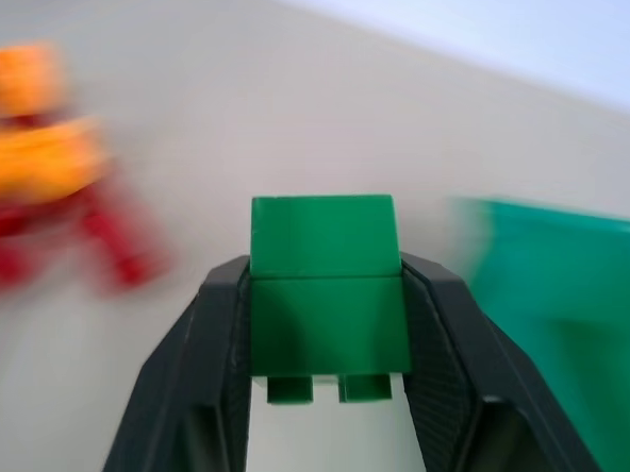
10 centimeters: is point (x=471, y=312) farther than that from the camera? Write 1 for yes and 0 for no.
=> 0
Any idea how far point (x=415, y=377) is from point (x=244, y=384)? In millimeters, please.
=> They're about 32 millimeters apart.
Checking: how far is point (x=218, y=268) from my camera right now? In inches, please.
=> Approximately 3.4 inches.
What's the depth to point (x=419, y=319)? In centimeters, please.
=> Depth: 7.7 centimeters.
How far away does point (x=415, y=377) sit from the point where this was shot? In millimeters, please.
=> Roughly 79 millimeters.
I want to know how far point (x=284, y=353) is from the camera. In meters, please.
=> It's roughly 0.082 meters from the lens.
